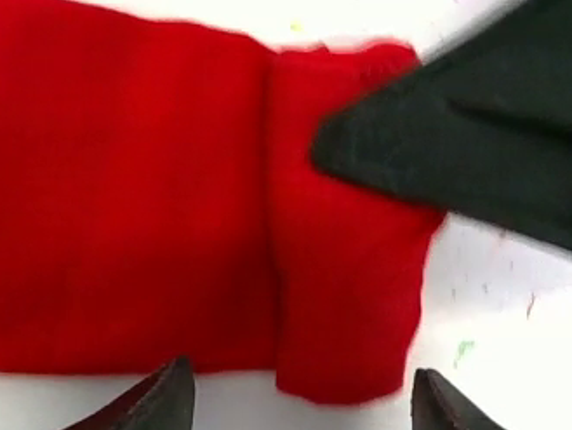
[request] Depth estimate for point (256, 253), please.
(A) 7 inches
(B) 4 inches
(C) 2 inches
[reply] (A) 7 inches
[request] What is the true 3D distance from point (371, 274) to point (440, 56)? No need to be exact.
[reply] 2 inches.
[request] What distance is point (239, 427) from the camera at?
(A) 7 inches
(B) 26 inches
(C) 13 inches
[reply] (A) 7 inches
